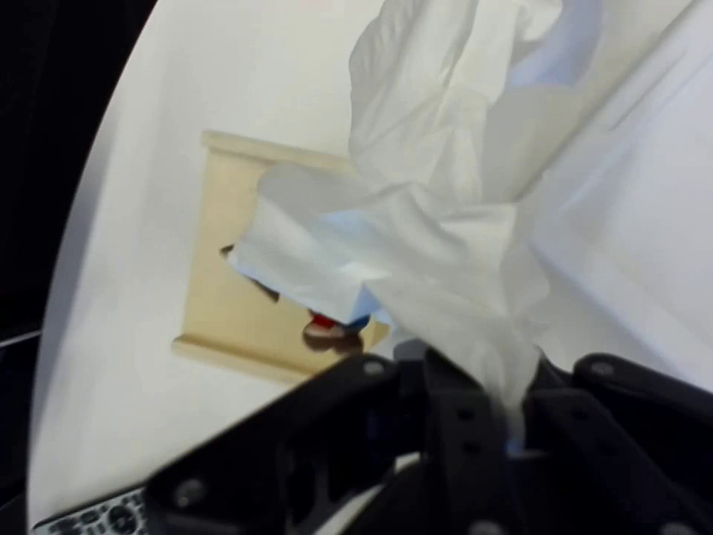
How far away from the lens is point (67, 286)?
1.644 ft

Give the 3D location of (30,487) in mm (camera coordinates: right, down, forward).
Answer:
(-322, 217, 533)

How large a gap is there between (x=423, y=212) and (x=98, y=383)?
46.5 cm

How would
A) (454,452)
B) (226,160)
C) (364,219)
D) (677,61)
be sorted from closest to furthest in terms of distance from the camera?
(454,452)
(364,219)
(226,160)
(677,61)

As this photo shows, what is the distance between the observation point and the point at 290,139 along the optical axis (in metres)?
0.452

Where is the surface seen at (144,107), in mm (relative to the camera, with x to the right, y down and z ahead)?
(-183, -138, 468)

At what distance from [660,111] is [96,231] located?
18.47 inches

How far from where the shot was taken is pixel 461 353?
12.6cm

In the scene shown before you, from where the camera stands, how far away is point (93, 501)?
522 mm

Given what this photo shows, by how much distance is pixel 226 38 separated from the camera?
0.450 m

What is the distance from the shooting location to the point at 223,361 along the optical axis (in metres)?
0.334

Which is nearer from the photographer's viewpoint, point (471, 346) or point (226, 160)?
point (471, 346)

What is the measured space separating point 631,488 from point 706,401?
4.4 cm

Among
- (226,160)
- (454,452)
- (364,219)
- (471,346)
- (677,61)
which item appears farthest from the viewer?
(677,61)

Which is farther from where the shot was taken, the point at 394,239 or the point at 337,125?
the point at 337,125

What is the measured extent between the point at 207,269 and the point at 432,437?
270 mm

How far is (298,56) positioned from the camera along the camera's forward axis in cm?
44.2

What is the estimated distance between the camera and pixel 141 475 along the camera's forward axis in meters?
0.515

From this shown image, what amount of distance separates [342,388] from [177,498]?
0.130 feet

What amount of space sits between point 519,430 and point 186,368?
1.417ft

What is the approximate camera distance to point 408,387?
12.3 centimetres

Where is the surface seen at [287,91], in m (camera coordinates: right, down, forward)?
(-0.057, -0.145, 0.448)
